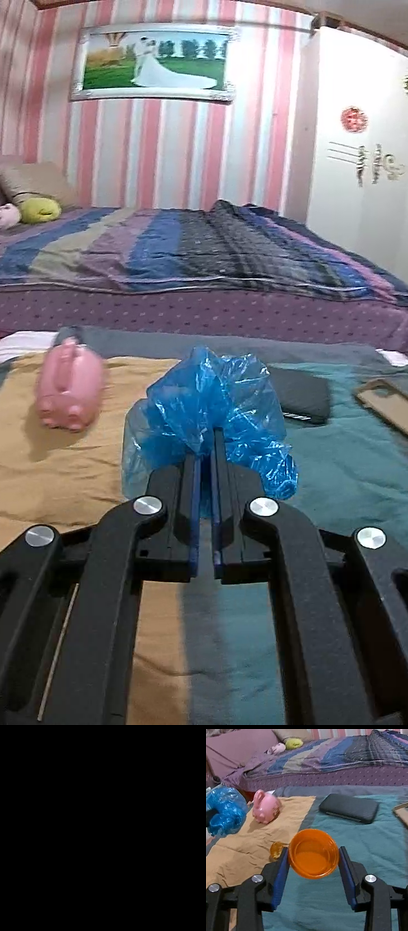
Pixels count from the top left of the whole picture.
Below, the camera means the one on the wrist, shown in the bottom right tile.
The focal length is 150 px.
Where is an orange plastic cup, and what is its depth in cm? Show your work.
Pixel: (314, 853)
Edge pixels: (288, 853), (339, 853)
Span in pixels = 339 - 288 = 51 px
Physical span ≈ 3.8 cm
Distance from the camera = focal length · physical span / span in pixels = 150 · 3.8 / 51 = 11.2 cm
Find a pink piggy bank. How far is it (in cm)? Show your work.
Pixel: (266, 807)
Edge pixels: (261, 823), (269, 792)
Span in pixels = √((269 - 261)² + (823 - 792)²) = 32 px
Physical span ≈ 9.2 cm
Distance from the camera = focal length · physical span / span in pixels = 150 · 9.2 / 32 = 43.1 cm
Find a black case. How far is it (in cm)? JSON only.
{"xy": [349, 807], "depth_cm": 37.5}
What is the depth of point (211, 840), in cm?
37.6
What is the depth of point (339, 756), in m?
0.95
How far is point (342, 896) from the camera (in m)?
0.20
